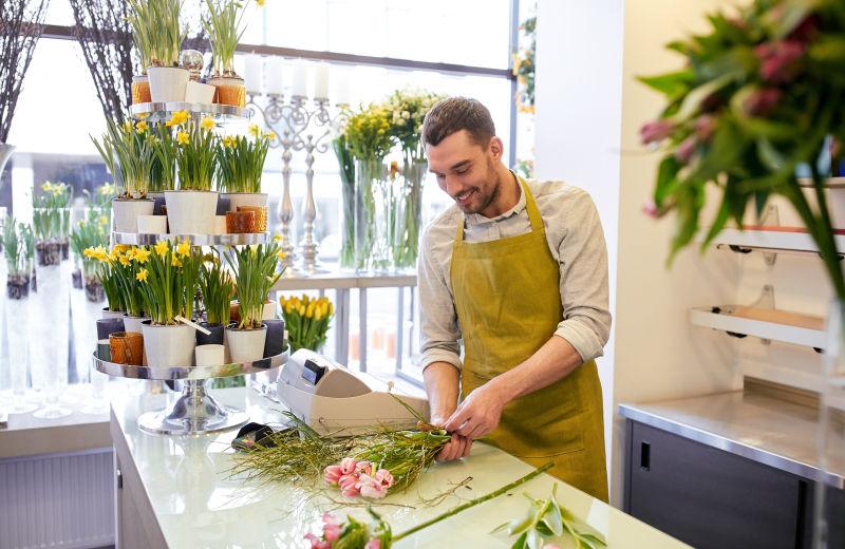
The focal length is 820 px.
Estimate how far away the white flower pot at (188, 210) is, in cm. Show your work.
Edges: (166, 207), (217, 207)
Physical span ~ 14.4 cm
Span in pixels = 217 - 166 = 51 px
Depth = focal length * physical span / span in pixels = 820 * 14.4 / 51 = 231.5 cm
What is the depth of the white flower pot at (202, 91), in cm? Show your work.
Edges: (185, 93), (215, 93)
Physical span ~ 8.7 cm
Span in pixels = 215 - 185 = 30 px
Depth = focal length * physical span / span in pixels = 820 * 8.7 / 30 = 237.8 cm
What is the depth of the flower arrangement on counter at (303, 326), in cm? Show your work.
Edges: (306, 294), (306, 349)
Physical span ~ 22.0 cm
Span in pixels = 349 - 294 = 55 px
Depth = focal length * physical span / span in pixels = 820 * 22.0 / 55 = 328.0 cm
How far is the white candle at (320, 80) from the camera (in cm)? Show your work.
Edges: (322, 64), (321, 101)
Physical span ~ 17.0 cm
Span in pixels = sqrt((322 - 321)**2 + (101 - 64)**2) = 37 px
Depth = focal length * physical span / span in pixels = 820 * 17.0 / 37 = 376.8 cm
